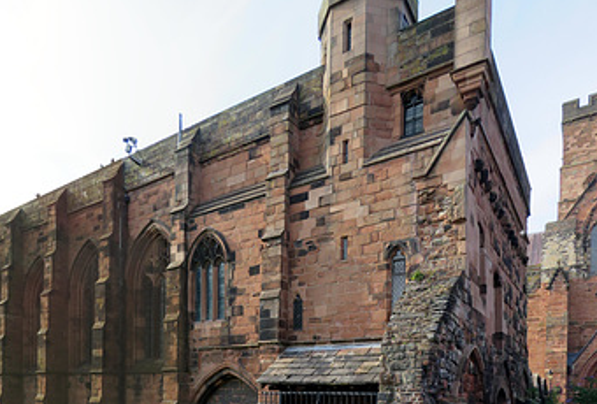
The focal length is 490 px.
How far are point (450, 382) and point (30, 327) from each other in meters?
21.6

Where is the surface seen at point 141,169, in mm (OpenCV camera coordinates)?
(-6152, -1248, 19273)

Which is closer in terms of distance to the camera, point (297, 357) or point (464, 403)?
point (464, 403)

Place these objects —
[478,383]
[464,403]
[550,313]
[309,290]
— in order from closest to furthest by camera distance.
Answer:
[464,403]
[478,383]
[309,290]
[550,313]

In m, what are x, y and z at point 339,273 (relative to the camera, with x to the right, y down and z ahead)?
(1.07, 1.85, 12.46)

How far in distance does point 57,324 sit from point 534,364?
27586 millimetres

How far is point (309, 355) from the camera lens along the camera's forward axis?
12.0 m

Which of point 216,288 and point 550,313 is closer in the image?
point 216,288

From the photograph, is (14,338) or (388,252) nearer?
(388,252)

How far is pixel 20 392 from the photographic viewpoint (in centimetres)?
2262

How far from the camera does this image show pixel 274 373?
11.9m

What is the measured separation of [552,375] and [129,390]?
24.5 meters

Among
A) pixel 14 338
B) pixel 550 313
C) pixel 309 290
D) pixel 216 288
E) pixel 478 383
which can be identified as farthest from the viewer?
pixel 550 313

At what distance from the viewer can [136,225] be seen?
18880 mm

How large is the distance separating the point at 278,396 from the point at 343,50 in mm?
9325

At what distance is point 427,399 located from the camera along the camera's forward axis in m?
8.57

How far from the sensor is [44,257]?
21983 mm

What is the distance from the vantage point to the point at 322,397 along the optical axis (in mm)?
11342

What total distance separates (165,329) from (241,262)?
378 cm

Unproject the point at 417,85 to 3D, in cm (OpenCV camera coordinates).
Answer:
(304, -297, 1249)

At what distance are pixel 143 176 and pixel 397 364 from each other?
13403 millimetres

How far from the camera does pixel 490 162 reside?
13.4 metres

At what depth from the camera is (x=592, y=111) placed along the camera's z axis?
3490 centimetres
